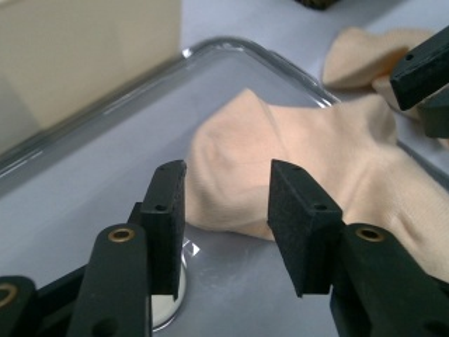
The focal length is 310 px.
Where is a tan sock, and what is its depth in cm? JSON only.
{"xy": [336, 139], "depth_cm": 14.4}
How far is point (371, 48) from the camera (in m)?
0.198
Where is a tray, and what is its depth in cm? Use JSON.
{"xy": [13, 222], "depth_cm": 14.8}
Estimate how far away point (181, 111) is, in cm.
18.3
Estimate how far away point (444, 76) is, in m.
0.125
